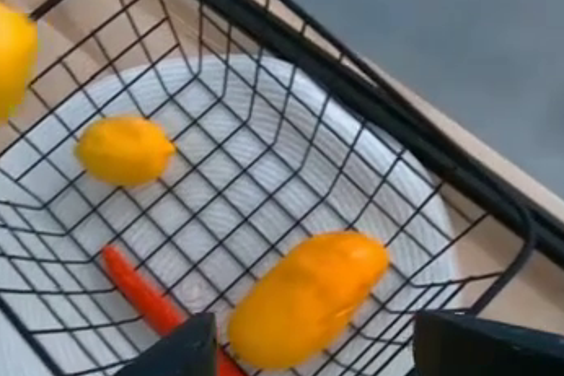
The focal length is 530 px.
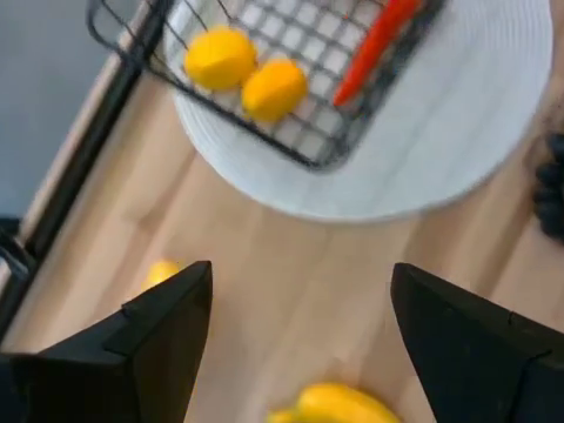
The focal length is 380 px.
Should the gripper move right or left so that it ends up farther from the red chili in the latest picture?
left
